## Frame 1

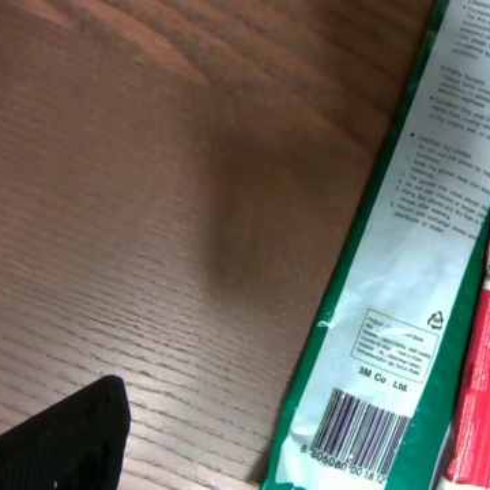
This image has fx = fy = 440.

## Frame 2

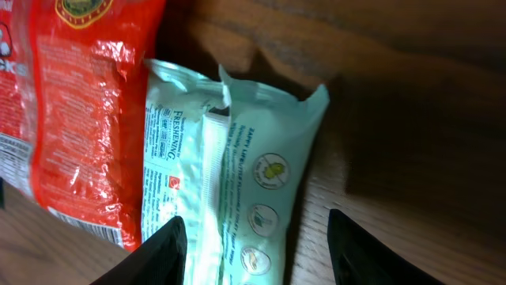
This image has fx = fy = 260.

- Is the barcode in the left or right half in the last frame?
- Left.
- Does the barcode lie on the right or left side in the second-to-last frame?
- Right.
